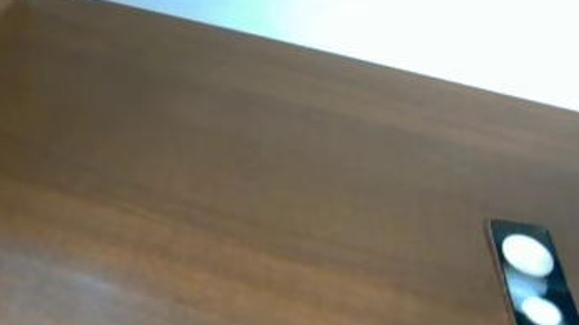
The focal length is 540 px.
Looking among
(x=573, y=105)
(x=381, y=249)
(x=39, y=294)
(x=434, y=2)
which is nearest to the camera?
(x=39, y=294)

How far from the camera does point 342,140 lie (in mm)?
743

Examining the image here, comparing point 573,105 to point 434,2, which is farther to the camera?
point 573,105

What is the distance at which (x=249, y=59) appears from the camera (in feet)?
2.763

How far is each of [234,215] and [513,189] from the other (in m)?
0.366

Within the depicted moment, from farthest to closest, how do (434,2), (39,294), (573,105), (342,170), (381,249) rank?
(573,105) > (434,2) > (342,170) > (381,249) > (39,294)

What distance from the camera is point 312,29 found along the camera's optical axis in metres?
0.873

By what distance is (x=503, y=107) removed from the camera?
0.865 metres

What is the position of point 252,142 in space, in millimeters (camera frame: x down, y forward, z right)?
(-25, 708, -50)

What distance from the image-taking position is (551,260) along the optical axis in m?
0.647

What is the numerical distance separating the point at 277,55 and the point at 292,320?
46.2cm

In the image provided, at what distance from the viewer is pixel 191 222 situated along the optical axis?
0.593 meters

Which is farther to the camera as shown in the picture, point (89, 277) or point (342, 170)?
point (342, 170)

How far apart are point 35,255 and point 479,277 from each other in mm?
475

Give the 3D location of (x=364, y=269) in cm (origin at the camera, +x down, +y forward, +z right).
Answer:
(11.6, 59.4, 7.9)

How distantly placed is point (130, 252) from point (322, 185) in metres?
0.250

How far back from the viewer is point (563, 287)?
62.3cm

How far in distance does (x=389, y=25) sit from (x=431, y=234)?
1.139 feet

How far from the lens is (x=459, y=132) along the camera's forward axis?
800mm

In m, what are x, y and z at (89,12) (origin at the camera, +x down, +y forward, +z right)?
(-0.244, 0.864, -0.325)

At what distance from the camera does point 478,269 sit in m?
0.624

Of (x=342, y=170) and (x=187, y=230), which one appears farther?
(x=342, y=170)

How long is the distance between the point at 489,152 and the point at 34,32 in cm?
68.2
